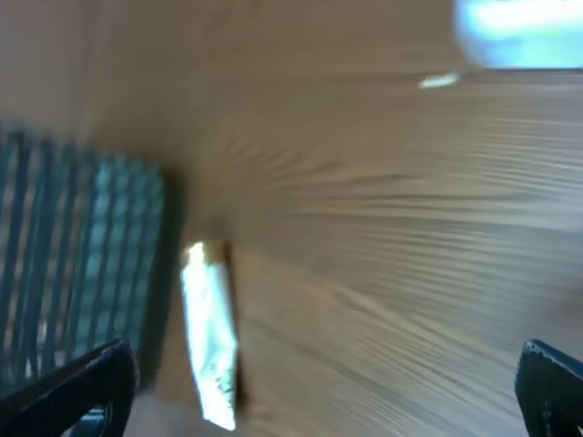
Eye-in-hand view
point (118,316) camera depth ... 50.8 centimeters
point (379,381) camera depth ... 35.3 centimeters
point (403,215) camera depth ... 35.0 centimeters
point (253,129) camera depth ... 49.0 centimeters
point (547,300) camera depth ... 27.0 centimeters
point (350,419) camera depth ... 37.1 centimeters
